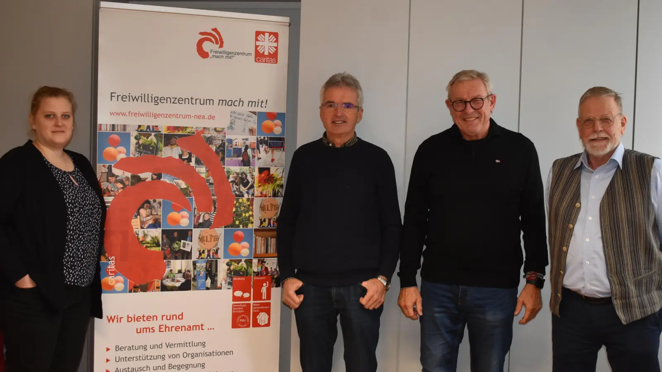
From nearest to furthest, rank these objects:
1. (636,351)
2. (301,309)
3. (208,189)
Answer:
(636,351)
(301,309)
(208,189)

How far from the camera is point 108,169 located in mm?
2383

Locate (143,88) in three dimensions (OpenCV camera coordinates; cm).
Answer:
(-106, -55, 240)

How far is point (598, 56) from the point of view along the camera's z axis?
2.49 m

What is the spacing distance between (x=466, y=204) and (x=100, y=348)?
6.91ft

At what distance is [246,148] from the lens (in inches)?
99.0

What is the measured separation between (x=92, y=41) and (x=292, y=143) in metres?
1.47

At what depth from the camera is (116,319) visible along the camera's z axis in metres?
2.38

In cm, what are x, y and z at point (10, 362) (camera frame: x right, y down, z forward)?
(-136, 75, 180)

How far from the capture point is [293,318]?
8.55 feet

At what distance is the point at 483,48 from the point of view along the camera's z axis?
8.24 feet

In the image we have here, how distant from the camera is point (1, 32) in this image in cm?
250

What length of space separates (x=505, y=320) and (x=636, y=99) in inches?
64.0

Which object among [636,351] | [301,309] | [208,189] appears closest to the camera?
[636,351]

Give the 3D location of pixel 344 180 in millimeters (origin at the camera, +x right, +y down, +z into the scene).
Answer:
(66, -29, 2035)

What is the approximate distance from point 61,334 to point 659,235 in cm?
254

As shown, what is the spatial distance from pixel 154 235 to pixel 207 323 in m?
0.59

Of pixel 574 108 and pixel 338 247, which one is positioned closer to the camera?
pixel 338 247

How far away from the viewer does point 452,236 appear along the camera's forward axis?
6.05ft

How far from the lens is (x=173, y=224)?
244 centimetres

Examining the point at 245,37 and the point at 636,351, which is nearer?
the point at 636,351

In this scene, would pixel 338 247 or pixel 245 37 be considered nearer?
pixel 338 247

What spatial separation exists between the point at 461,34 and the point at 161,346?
8.21 ft
